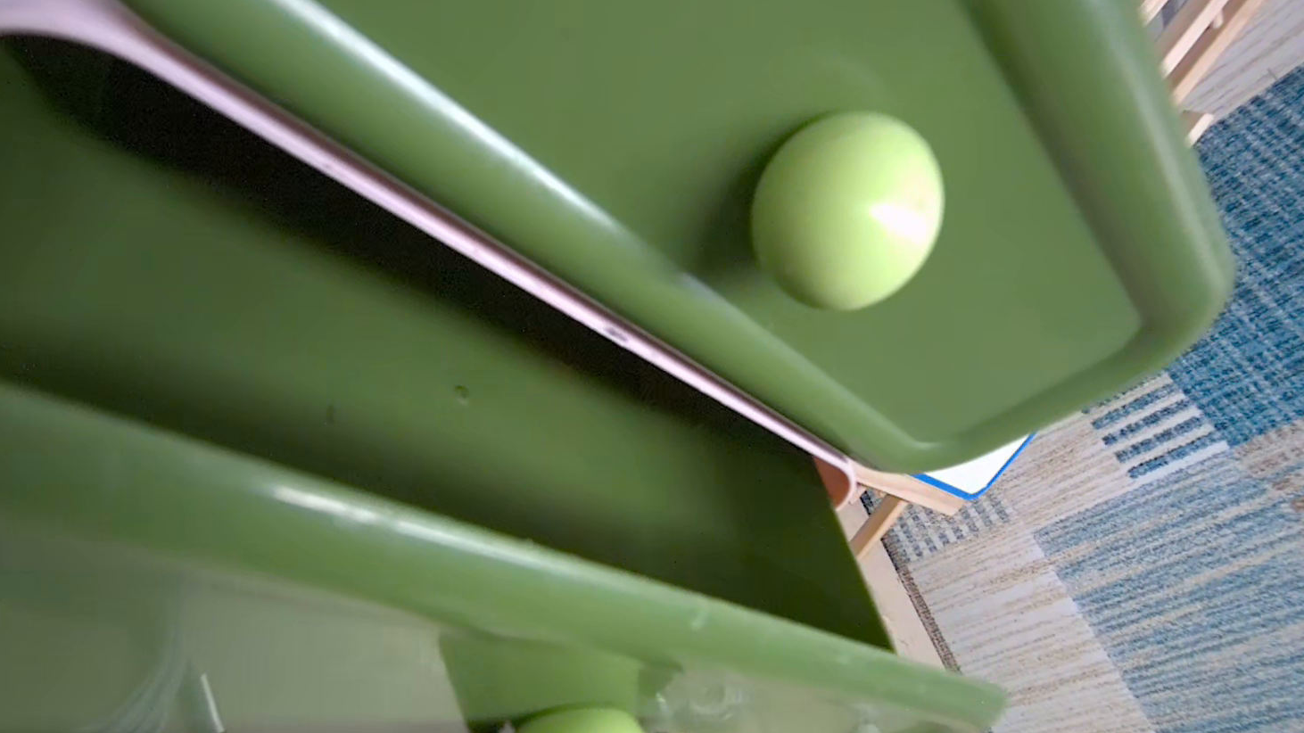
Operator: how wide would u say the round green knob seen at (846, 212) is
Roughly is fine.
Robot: My estimate is 0.02 m.
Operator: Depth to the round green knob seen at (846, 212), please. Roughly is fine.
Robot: Roughly 0.07 m from the viewpoint.
